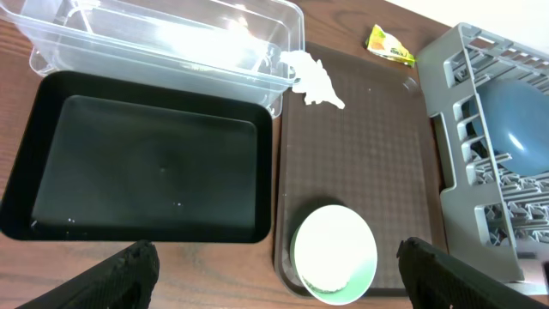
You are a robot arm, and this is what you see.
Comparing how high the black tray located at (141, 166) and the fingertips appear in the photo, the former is higher.
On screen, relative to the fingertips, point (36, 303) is lower.
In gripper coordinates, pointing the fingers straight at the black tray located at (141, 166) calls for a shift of 169 mm left and 95 mm down.
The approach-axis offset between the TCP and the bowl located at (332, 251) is 216 mm.
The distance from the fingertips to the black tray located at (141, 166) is 305 mm.
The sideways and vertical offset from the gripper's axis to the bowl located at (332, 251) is 78 mm right and 218 mm down.
